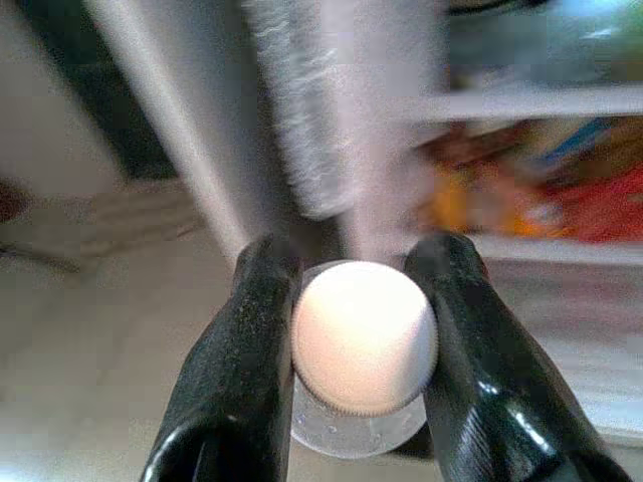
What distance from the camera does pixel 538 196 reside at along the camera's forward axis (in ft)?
1.702

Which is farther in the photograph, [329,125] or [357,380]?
[329,125]

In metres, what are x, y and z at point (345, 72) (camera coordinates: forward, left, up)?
(0.269, -0.013, 0.109)

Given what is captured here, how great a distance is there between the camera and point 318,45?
260mm

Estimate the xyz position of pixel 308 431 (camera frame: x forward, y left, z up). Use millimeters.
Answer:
(97, 4, -46)

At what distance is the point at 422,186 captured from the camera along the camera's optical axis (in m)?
0.528

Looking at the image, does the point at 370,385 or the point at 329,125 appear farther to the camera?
the point at 329,125

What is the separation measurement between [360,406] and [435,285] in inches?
1.04

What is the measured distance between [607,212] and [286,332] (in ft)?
1.817

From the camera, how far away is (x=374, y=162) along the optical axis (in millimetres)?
337

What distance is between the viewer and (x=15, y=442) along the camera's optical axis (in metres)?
0.874

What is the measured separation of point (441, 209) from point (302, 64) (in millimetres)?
344

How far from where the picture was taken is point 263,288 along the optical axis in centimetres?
7.5

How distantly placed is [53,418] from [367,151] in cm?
96.2

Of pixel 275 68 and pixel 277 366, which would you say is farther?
pixel 275 68

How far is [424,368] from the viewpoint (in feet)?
0.234

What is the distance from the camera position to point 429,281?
8.2 centimetres
